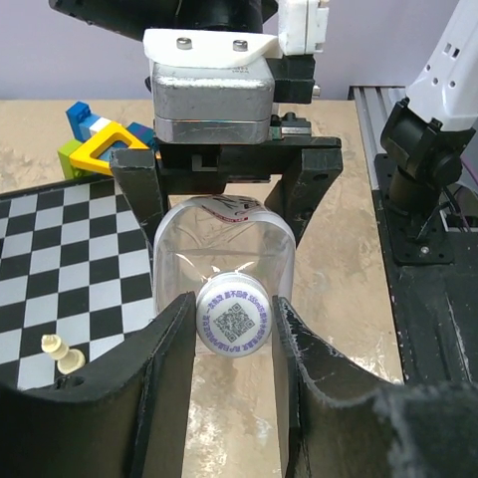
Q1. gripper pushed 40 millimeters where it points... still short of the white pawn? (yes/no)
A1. Yes

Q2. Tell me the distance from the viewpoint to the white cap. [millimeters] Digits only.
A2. 141

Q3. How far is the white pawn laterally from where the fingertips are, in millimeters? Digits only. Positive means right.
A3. -170

